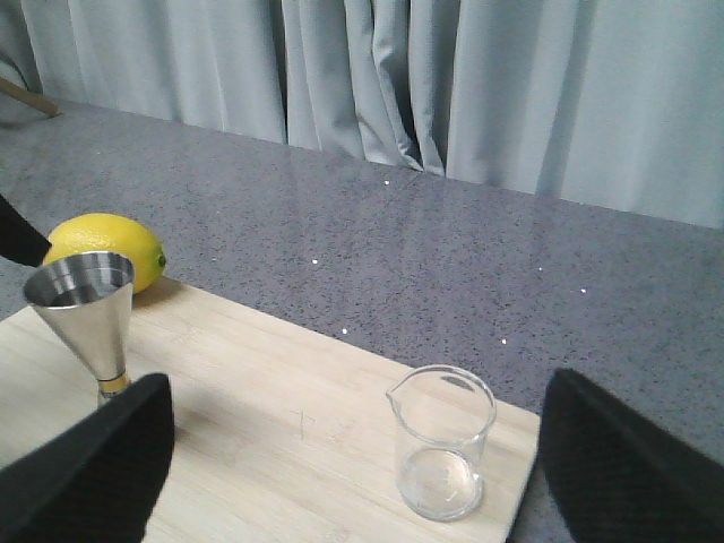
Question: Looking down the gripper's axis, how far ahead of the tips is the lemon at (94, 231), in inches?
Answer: 11.2 inches

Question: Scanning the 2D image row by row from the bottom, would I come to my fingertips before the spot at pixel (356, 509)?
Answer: no

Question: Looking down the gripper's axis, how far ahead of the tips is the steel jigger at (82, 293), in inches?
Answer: 5.7 inches

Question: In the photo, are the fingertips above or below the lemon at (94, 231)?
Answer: below

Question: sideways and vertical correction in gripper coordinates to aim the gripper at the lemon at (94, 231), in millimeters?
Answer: left by 191 millimeters, down by 50 millimeters

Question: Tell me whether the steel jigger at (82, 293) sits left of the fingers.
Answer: yes

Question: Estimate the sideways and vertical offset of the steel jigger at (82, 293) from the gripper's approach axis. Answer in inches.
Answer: left by 5.2 inches, down by 1.4 inches

